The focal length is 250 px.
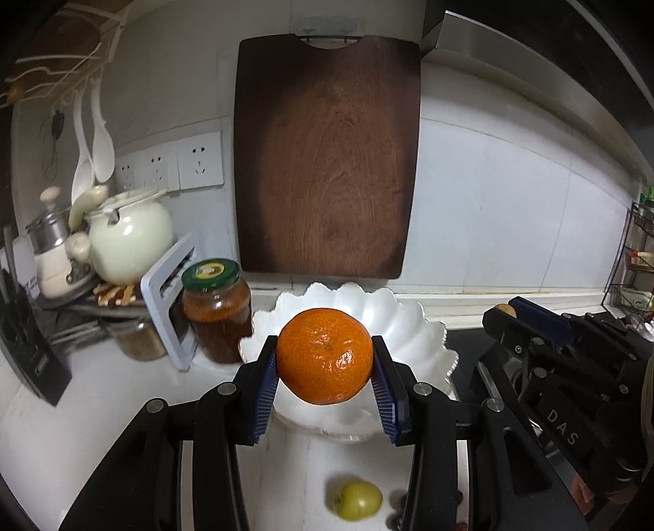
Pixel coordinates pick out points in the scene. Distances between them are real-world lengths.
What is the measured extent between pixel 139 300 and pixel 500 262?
0.64m

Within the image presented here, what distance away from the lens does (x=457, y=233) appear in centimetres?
40.1

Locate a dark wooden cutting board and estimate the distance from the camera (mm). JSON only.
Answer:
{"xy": [327, 163], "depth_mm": 329}

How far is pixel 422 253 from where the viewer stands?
0.42 m

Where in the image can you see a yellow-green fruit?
(358,499)

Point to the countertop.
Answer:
[102,409]

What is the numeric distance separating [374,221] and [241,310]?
9.04 inches

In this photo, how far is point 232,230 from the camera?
41.2cm

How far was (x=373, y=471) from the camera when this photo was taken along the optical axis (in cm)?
21.6

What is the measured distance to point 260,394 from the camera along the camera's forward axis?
0.07 m

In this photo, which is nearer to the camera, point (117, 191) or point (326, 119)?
point (326, 119)

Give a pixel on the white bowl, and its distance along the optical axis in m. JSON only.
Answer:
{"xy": [409, 323], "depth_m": 0.390}

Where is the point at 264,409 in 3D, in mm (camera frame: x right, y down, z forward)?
(-20, 44, 73)

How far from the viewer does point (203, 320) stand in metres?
0.30

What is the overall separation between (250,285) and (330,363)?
400mm

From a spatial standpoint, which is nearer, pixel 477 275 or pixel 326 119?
pixel 326 119

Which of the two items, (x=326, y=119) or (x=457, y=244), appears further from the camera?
(x=457, y=244)

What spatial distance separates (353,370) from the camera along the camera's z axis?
3.66 inches

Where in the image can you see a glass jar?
(216, 311)

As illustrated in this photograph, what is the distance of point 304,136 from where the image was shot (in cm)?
31.0

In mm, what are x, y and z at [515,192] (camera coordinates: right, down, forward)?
(360, -157, 352)

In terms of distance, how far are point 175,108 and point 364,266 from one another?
1.399ft
